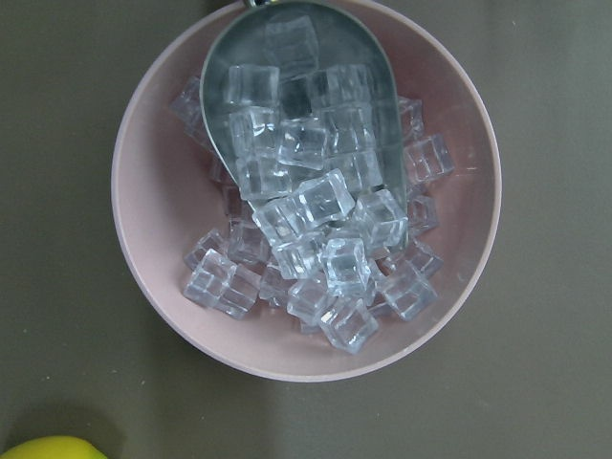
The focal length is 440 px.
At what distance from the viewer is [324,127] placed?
25.9cm

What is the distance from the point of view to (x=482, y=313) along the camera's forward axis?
0.352 metres

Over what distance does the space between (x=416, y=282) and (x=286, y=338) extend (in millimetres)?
90

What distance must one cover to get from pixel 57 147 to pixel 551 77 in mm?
398

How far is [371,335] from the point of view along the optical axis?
0.917 feet

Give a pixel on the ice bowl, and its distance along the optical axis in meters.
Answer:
[144,239], 0.261 meters

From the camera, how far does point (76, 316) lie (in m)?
0.357

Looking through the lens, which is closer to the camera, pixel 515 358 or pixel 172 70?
pixel 172 70

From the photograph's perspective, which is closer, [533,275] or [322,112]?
[322,112]

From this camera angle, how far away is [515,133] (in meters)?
0.358

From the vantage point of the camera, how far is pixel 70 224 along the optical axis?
35.4cm

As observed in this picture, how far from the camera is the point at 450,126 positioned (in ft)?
0.921

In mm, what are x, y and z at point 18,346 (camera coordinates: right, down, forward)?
(-232, 95, 354)

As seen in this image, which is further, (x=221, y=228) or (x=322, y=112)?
(x=221, y=228)

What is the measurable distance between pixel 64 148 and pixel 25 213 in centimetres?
6.1

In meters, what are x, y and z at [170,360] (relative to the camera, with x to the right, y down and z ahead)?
(-0.110, 0.106, 0.356)

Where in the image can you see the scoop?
(368, 86)

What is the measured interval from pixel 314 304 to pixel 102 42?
263 millimetres

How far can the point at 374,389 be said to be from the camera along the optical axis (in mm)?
353
